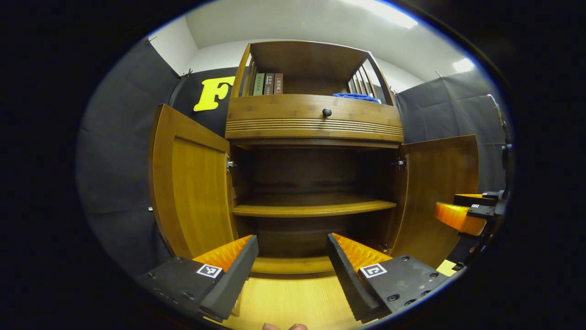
how far away is the point at [193, 211] from the camera in this shot

6.8 inches

Is the point at [379, 186] set back farther from the camera than the point at [209, 124]? True or false?

false

Which would the camera see as farther away: the point at [264, 79] or the point at [260, 222]?

the point at [260, 222]

How far does the point at [328, 144] lie from the point of view of this shot?

15.5 inches

What's the distance to the point at [406, 168] from the camera position?

13.6 inches

